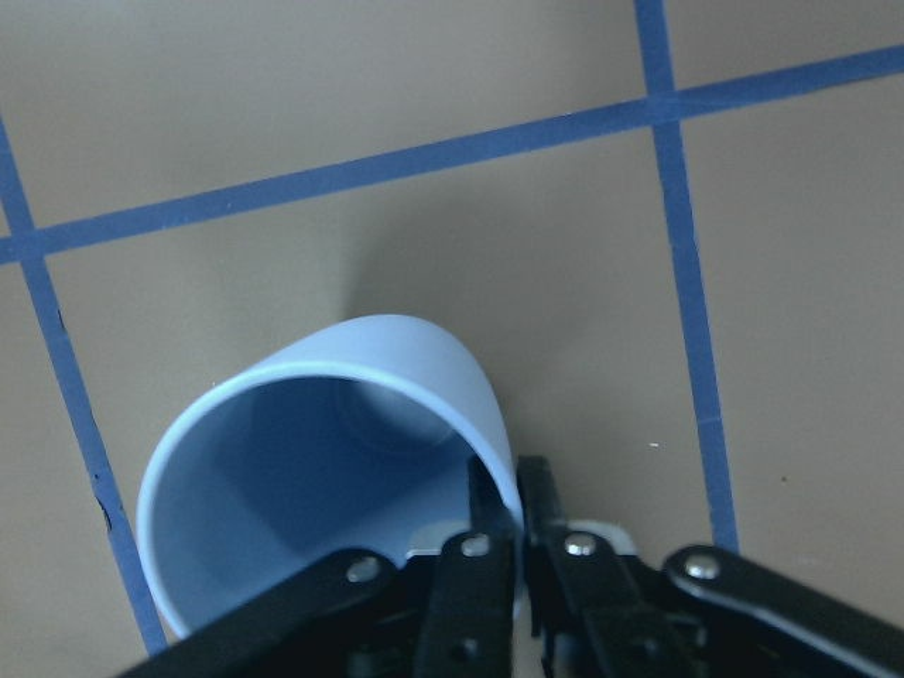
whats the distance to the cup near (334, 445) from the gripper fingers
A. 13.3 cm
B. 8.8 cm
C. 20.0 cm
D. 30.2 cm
B. 8.8 cm
